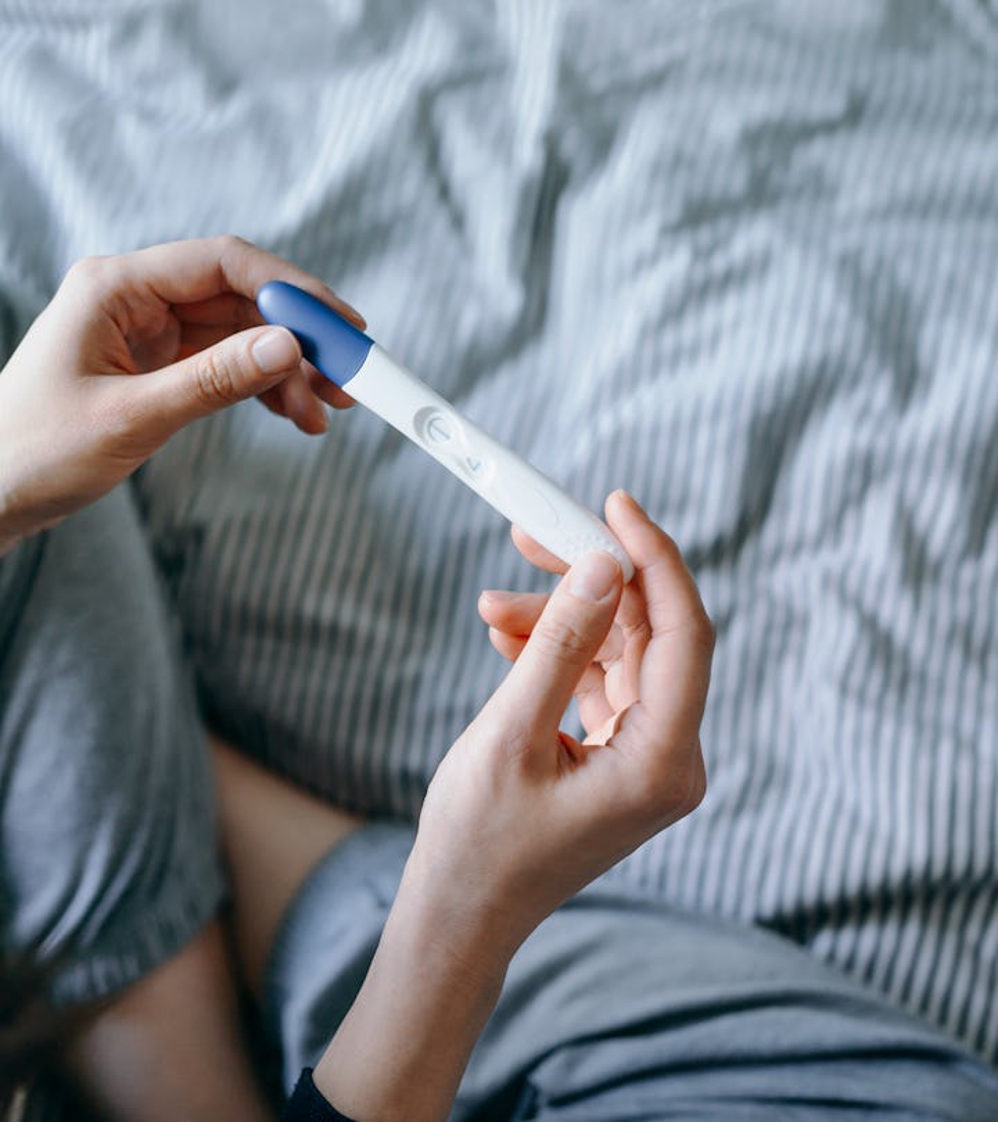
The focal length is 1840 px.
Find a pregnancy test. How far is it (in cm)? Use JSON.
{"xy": [437, 425], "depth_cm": 52.8}
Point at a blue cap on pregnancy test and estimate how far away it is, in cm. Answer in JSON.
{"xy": [316, 330], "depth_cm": 53.0}
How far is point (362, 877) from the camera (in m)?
0.615
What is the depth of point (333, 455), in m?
0.659
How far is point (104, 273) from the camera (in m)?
0.560
